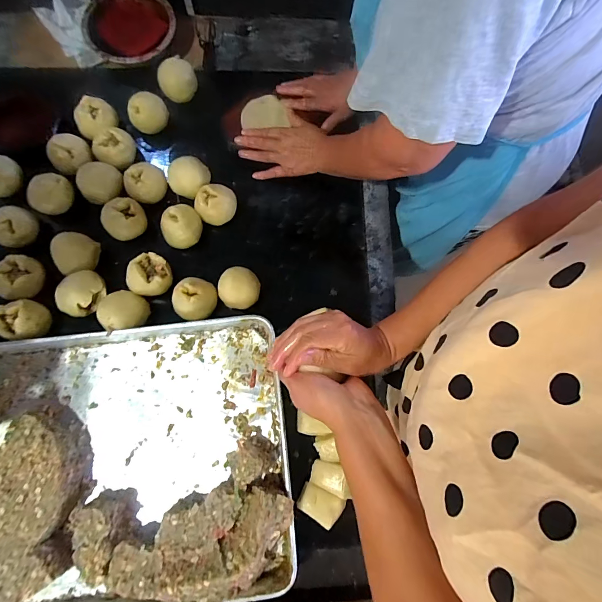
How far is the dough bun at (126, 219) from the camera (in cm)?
61.6
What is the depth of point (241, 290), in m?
0.565
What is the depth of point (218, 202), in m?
0.600
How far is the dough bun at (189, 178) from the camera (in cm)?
64.2
